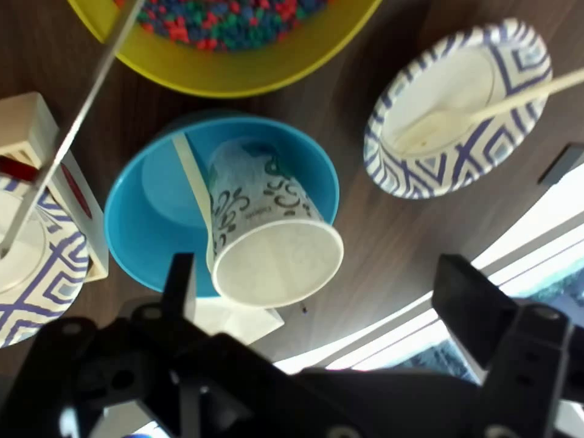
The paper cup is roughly 73 millimeters across.
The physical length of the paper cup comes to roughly 119 millimeters.
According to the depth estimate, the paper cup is 350 millimeters from the camera.
